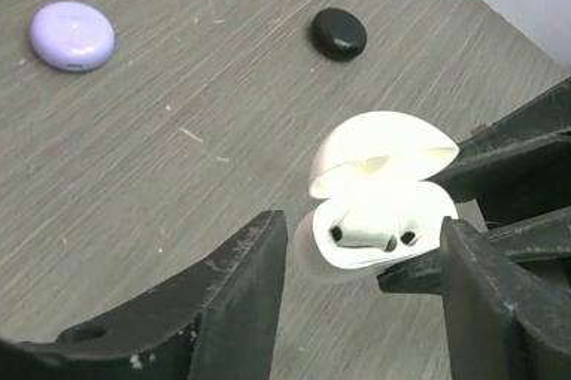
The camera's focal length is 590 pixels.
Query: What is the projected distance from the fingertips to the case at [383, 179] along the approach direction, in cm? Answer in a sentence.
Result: Projected onto the approach axis, the distance from the fingertips to the case at [383, 179] comes to 1.4 centimetres.
